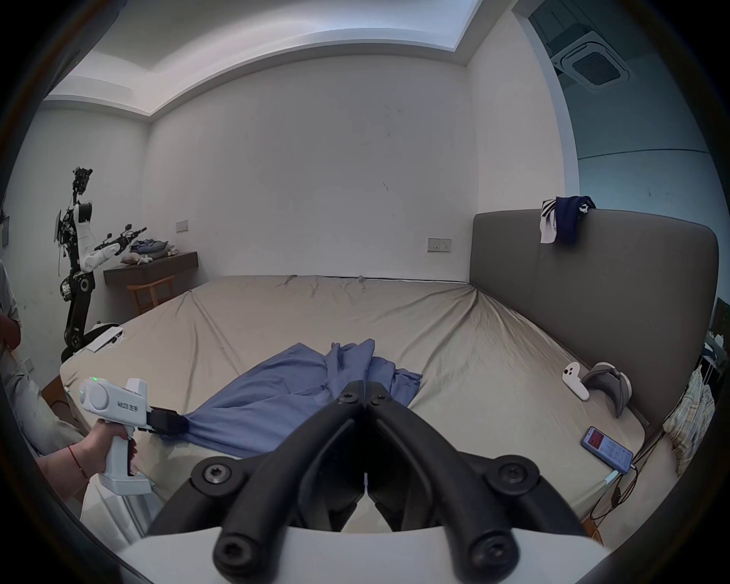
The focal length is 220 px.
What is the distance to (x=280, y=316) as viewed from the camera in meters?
0.86

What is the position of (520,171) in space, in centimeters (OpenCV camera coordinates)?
(81.5, -63.5, 82.2)

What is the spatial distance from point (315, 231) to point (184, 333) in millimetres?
1064

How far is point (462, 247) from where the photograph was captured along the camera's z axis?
4.769 ft

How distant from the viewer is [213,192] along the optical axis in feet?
4.46

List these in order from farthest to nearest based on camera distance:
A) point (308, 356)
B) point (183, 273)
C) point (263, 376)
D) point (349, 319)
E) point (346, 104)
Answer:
point (183, 273) > point (346, 104) > point (349, 319) > point (308, 356) > point (263, 376)

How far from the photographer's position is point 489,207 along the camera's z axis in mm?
1195

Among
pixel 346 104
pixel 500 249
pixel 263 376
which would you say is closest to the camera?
pixel 263 376

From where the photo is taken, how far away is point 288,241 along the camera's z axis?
1482mm

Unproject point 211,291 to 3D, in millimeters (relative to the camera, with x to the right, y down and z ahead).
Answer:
(-995, -8, 1172)

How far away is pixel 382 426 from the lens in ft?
0.24

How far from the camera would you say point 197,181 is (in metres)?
1.32

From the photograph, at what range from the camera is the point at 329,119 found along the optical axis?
47.38 inches

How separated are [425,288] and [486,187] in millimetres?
829

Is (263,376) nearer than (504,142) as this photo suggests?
Yes

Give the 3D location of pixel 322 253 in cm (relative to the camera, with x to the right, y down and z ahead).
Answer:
(-30.6, -27.7, 150.2)

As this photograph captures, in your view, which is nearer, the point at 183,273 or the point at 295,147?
the point at 295,147

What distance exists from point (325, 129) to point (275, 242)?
0.91 m

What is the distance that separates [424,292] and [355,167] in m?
0.95

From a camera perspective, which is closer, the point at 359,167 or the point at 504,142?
the point at 504,142

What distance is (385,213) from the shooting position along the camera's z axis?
1.41 meters

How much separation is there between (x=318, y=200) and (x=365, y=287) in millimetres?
698

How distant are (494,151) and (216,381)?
1750 millimetres
